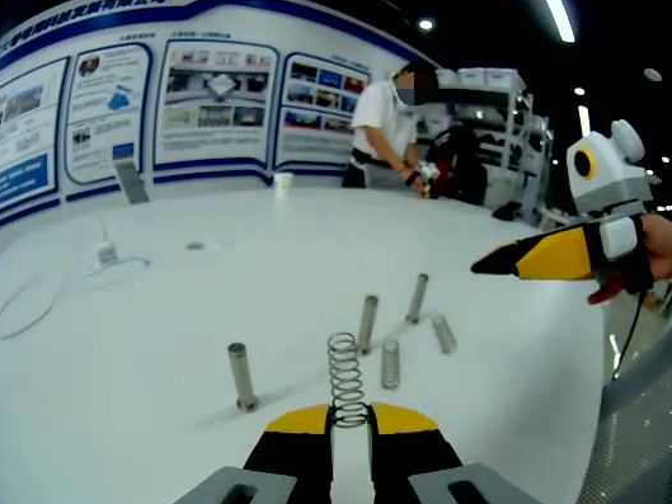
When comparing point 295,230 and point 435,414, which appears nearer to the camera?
point 435,414

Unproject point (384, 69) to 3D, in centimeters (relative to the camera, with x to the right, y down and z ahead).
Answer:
(51.7, -208.0, 249.7)

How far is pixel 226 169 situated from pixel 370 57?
6.271ft

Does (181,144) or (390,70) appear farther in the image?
(390,70)

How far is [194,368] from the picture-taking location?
0.633 feet

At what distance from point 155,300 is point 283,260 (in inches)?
8.24

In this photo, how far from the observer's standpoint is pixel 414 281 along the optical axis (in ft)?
1.321

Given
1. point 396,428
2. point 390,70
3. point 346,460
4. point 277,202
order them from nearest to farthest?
point 396,428
point 346,460
point 277,202
point 390,70

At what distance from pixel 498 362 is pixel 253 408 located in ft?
0.802

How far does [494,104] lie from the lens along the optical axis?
6.691ft

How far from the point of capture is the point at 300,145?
7.675 feet

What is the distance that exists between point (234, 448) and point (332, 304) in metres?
0.207

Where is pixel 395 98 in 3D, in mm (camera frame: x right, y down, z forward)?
(335, -901, 1358)

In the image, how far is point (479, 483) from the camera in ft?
0.140

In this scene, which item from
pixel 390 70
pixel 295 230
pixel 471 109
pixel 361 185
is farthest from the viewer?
pixel 471 109

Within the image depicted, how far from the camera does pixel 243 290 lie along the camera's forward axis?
1.075ft

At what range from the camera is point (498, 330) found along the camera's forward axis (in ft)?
0.945

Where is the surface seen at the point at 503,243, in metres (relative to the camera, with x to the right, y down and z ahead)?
(0.538, -0.040, 0.749)

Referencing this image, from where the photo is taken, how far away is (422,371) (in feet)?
0.722

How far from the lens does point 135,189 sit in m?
1.038

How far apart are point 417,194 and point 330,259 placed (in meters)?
1.323

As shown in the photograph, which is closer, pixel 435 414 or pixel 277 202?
pixel 435 414

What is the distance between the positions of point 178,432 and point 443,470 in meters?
0.175
